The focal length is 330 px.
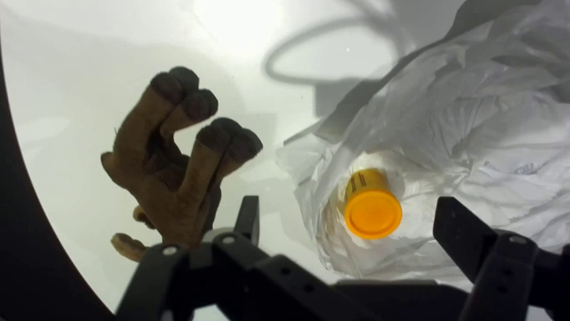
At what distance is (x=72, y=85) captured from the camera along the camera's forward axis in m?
0.328

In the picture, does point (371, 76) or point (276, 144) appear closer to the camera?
point (371, 76)

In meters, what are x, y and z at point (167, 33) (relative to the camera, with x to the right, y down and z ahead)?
(-0.105, -0.113, 0.295)

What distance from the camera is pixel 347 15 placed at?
0.899 feet

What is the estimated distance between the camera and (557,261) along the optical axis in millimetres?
110

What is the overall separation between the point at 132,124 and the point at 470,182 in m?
0.321

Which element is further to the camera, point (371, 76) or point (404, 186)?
point (404, 186)

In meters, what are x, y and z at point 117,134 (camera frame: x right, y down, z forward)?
(-0.149, -0.023, 0.294)

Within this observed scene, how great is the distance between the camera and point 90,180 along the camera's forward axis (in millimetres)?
377

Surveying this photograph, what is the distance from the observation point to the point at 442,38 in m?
0.276

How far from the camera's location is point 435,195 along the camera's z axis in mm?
335

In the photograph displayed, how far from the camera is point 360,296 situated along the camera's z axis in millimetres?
90

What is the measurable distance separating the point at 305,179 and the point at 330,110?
0.078 meters

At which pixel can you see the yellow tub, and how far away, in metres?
(373, 212), 0.298 metres

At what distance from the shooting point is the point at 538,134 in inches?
11.84

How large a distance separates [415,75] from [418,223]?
171 millimetres

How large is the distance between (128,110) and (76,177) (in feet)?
0.376

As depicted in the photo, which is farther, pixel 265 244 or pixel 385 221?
pixel 265 244
